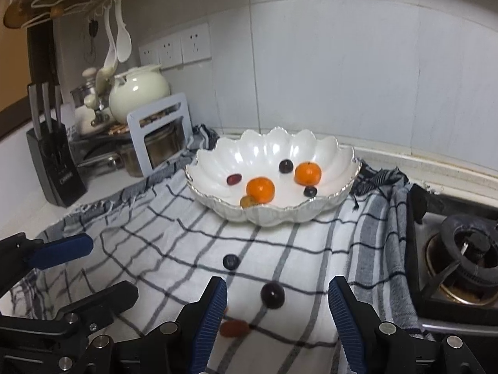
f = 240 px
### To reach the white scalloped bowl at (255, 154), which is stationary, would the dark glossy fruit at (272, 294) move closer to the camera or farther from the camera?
Farther

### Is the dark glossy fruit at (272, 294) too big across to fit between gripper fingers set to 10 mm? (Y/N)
Y

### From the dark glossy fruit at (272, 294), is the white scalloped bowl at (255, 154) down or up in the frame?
Up

